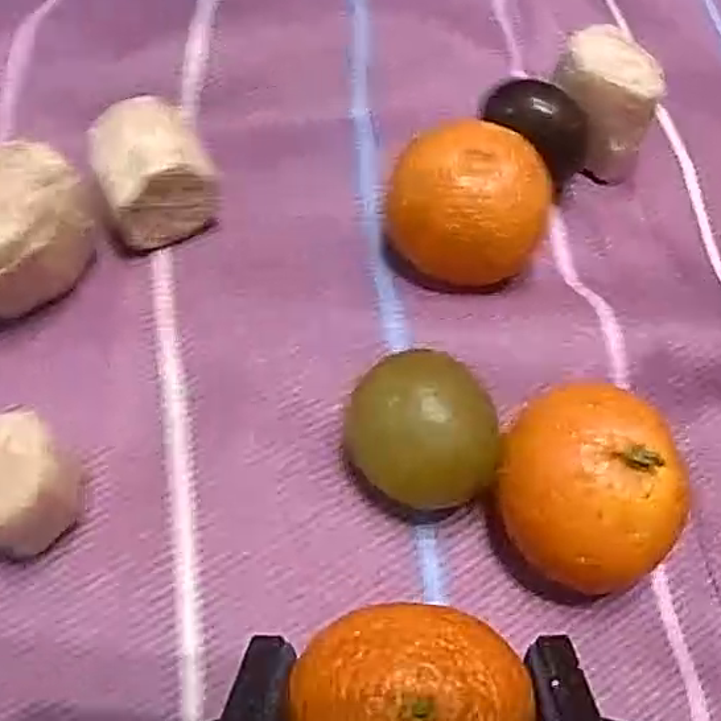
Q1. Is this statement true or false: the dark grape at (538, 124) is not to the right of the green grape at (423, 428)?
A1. false

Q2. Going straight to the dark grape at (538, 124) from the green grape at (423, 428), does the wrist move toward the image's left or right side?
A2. right

